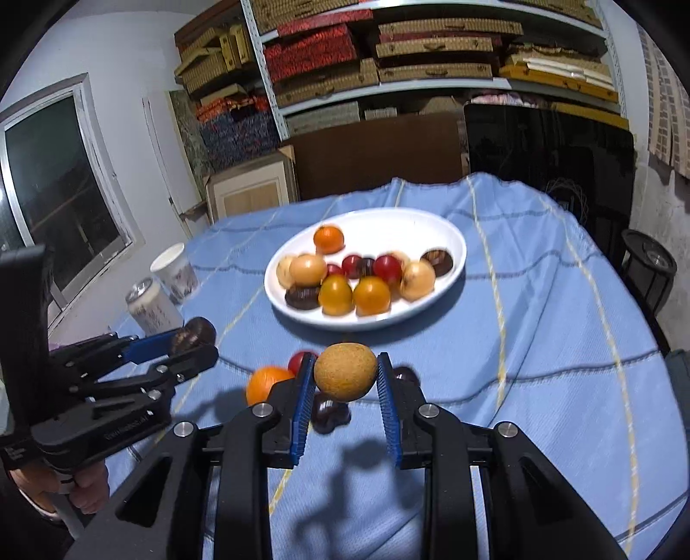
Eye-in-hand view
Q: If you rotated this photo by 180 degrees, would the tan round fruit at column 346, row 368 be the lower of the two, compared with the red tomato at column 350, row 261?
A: no
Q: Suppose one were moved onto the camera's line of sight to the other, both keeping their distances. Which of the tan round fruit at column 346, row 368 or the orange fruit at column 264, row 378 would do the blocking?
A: the tan round fruit
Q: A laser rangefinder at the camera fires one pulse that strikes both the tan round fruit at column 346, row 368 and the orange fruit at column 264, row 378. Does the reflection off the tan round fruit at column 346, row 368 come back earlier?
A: yes
